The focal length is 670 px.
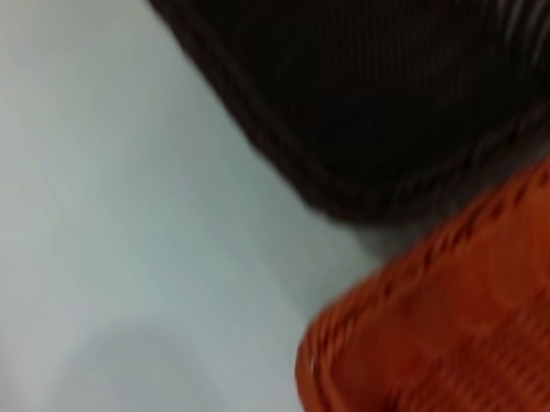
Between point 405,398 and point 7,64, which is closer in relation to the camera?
point 405,398

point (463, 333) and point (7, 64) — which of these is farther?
point (7, 64)

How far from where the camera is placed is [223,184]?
390mm

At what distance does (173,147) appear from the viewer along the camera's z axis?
0.404m

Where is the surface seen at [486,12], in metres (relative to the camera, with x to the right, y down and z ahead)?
(0.122, -0.112, 0.394)

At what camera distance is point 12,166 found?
43.6 centimetres

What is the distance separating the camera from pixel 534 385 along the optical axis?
0.296 metres

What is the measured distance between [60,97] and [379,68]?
0.687 ft

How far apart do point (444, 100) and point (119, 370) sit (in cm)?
23.6

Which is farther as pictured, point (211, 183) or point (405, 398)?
point (211, 183)

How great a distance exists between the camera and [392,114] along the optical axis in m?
0.383

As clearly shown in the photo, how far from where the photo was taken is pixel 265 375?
0.350 meters

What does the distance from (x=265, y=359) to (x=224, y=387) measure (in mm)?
26

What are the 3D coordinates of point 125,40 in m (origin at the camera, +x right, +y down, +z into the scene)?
(-0.098, -0.108, 0.437)

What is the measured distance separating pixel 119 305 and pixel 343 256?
130mm

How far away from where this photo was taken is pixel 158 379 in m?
0.361

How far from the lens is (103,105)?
1.394 ft

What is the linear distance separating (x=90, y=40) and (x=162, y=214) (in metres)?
0.139

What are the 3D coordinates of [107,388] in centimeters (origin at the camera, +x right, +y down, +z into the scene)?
(-9.3, 10.1, 36.7)

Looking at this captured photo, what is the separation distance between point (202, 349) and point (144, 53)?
7.67 inches

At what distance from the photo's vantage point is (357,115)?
0.386 meters
